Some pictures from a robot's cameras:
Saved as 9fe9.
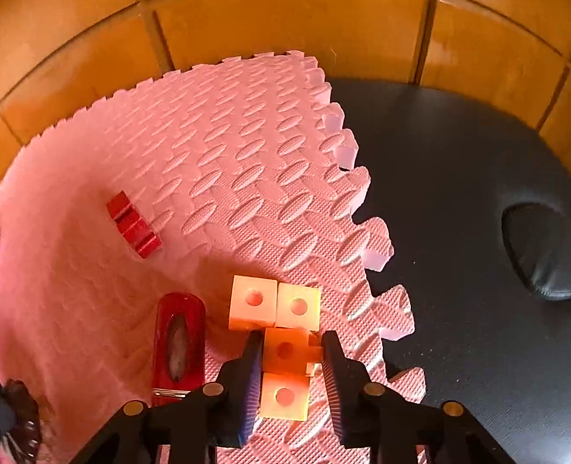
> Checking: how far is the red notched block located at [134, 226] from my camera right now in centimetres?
13.6 centimeters
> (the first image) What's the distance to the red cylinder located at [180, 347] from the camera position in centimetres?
10.5 centimeters
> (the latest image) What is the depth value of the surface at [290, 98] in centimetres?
24.6 centimeters
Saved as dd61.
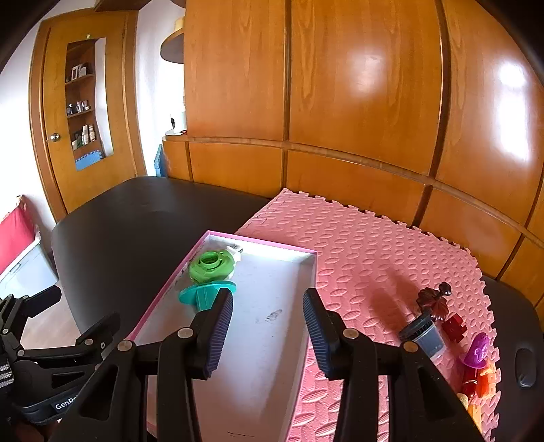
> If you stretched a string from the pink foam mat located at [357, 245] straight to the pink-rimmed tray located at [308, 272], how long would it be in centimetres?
13.7 centimeters
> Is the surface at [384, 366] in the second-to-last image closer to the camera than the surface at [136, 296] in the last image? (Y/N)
Y
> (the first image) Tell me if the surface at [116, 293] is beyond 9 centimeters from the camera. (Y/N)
Y
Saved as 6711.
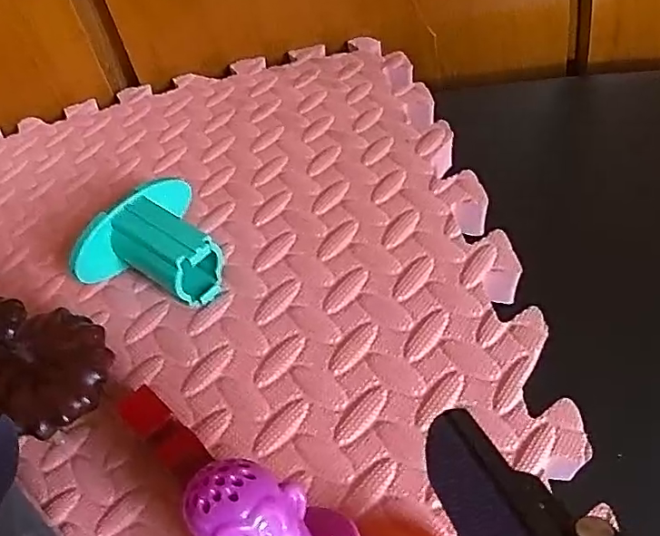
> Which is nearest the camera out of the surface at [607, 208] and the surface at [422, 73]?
the surface at [607, 208]
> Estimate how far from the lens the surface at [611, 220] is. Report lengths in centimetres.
29.9 centimeters
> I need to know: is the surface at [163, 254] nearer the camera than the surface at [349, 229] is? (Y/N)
Y
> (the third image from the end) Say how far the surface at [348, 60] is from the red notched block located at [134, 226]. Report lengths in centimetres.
38.3 centimeters
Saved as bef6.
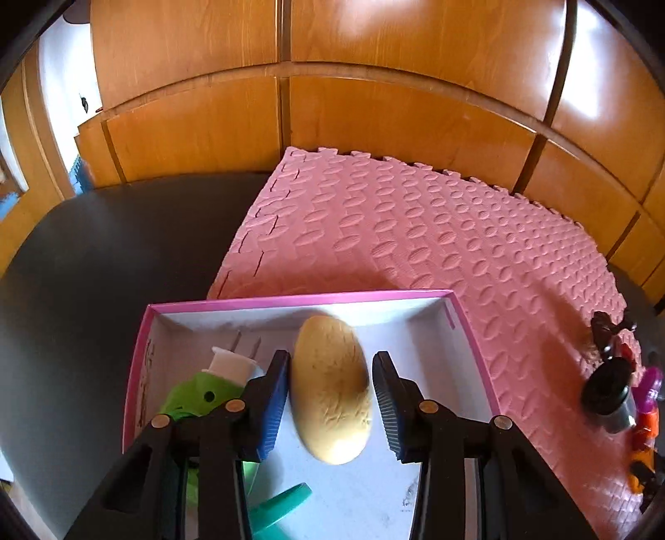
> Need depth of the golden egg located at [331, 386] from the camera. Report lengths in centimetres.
10.6 centimeters
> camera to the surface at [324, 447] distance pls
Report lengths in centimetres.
9.5 centimeters
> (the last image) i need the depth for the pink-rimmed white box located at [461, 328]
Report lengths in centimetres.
13.8 centimeters
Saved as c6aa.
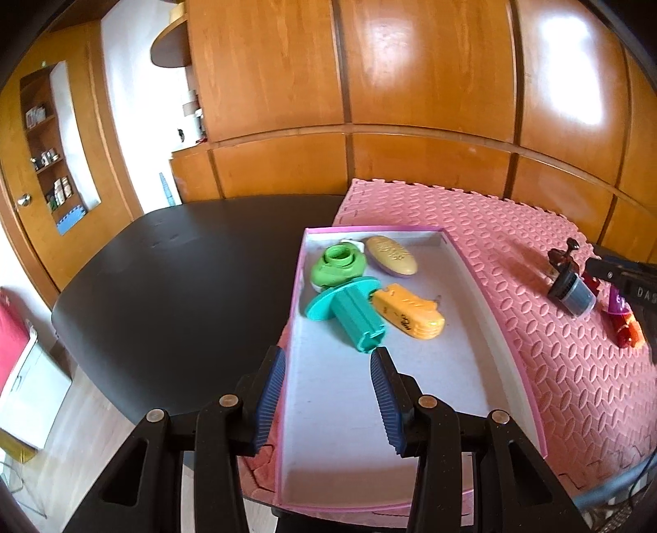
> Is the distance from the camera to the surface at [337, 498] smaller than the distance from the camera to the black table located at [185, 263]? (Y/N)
Y
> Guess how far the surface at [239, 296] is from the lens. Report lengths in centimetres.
32.8 centimeters
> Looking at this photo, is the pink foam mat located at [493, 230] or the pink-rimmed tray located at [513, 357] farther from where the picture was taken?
the pink foam mat
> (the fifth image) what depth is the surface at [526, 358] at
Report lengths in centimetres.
19.2 centimeters
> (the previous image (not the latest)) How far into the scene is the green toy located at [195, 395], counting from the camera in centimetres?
9.3 centimeters
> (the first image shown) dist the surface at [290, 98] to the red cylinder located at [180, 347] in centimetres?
24.1 centimeters
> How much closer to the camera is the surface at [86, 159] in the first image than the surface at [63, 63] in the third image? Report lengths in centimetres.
15.0 centimeters
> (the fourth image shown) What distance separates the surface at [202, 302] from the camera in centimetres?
13.1 centimeters
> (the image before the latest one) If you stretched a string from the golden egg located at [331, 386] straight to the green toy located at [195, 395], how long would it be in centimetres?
6.0 centimeters
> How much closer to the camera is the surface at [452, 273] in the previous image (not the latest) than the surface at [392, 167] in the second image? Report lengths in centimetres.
21.5 centimeters
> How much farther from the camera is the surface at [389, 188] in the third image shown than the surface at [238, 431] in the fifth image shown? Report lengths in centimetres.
23.6 centimeters
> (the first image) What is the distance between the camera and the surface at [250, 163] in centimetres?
19.6 centimeters
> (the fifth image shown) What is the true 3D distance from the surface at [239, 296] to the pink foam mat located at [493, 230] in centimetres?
42.8 centimeters
